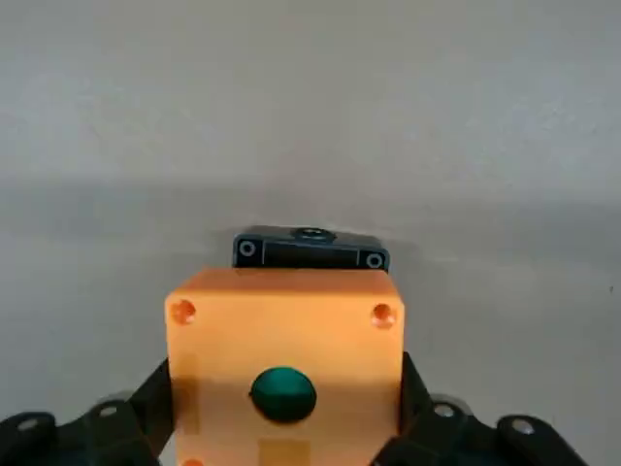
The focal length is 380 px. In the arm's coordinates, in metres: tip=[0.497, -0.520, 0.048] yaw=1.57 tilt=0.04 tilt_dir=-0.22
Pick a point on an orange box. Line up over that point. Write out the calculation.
Orange box: pixel (283, 340)
Going straight down, the gripper lands at: (292, 360)
Gap right in the image: about 0.000 m
Gap up in the image: about 0.025 m
Image right, in the arm's axes = (cos(yaw), sin(yaw)) = (cos(1.57), sin(1.57)) = (0.001, 1.000)
Image up, in the arm's axes = (-sin(yaw), cos(yaw)) = (-1.000, 0.001)
Move = gap right * image right + gap up * image up = 0.000 * (0.001, 1.000) + 0.025 * (-1.000, 0.001) = (-0.025, 0.000) m
Target = tip + move = (0.497, -0.520) + (-0.025, 0.000) = (0.472, -0.520) m
Distance to move = sqrt((-0.025)^2 + 0.000^2) = 0.025 m
Already lined up (within 0.02 m)? 0.025 >= 0.02, so no
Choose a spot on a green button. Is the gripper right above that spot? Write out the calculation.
Green button: pixel (281, 394)
Going straight down, the gripper lands at: (292, 360)
Gap right in the image: about -0.001 m
Gap up in the image: about 0.006 m (measured in the arm's xy plane; from this camera angle, the point appears below the landing spot)
Image right, in the arm's axes = (cos(yaw), sin(yaw)) = (cos(1.57), sin(1.57)) = (0.001, 1.000)
Image up, in the arm's axes = (-sin(yaw), cos(yaw)) = (-1.000, 0.001)
Move = gap right * image right + gap up * image up = -0.001 * (0.001, 1.000) + 0.006 * (-1.000, 0.001) = (-0.006, -0.001) m
Target = tip + move = (0.497, -0.520) + (-0.006, -0.001) = (0.491, -0.521) m
Distance to move = sqrt((-0.006)^2 + (-0.001)^2) = 0.006 m
Lined up (within 0.02 m)? 0.006 < 0.02, so yes
